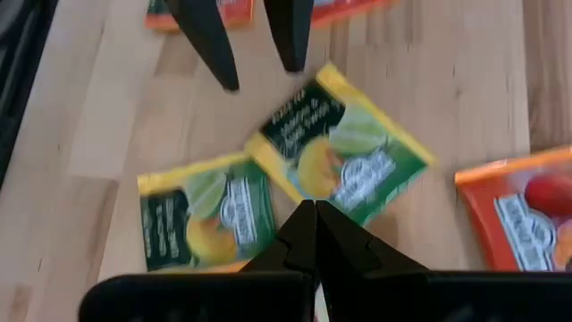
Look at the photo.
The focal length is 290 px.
Prompt: The yellow-green packet near <331, 148> wider than 120 mm?
Response: no

Prompt: Compared to the yellow-green packet near <331, 148>, does the green-yellow packet near <207, 217> lie to the left or the right in this wrist-camera image?
Response: left

Prompt: In the frame, which way do you look from the green-yellow packet near <207, 217> to find the yellow-green packet near <331, 148>: down or up?
Response: up

